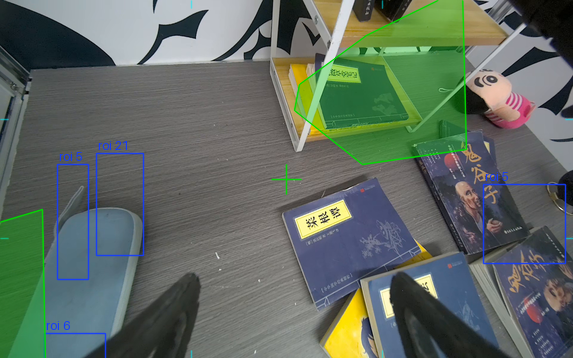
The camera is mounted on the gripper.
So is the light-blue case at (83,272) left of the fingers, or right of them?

left

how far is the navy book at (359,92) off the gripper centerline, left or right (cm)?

13.3 right

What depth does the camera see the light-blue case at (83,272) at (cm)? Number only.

21.5

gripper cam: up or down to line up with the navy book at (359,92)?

up

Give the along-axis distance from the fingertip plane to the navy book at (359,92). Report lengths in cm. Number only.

35.4

